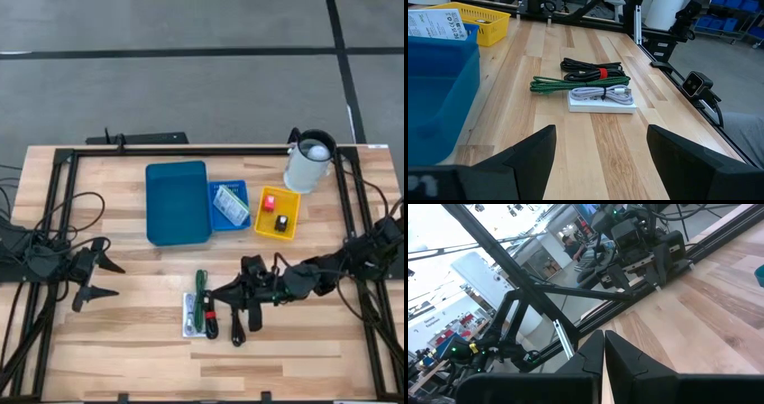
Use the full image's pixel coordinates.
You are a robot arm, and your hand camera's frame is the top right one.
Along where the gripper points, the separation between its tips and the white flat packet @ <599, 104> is 20.8 cm.
